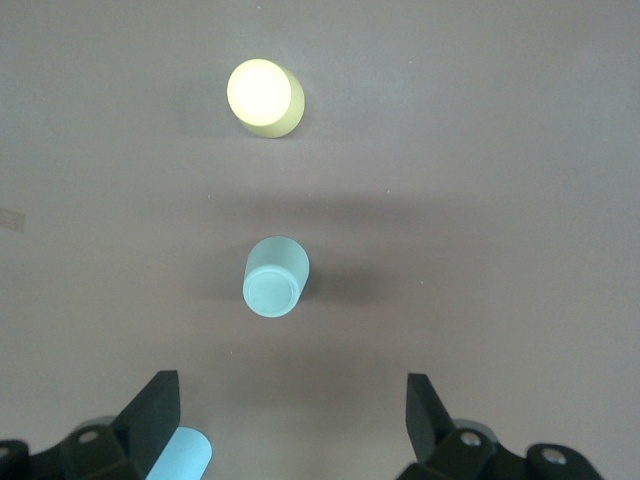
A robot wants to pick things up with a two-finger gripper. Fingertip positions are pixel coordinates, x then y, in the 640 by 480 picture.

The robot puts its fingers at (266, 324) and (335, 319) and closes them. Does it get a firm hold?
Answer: No

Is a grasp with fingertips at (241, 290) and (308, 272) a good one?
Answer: Yes

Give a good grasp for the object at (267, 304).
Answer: [[238, 265], [310, 288]]

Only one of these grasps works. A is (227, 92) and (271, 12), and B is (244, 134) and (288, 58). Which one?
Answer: B

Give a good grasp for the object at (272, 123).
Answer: [[244, 134], [291, 60]]

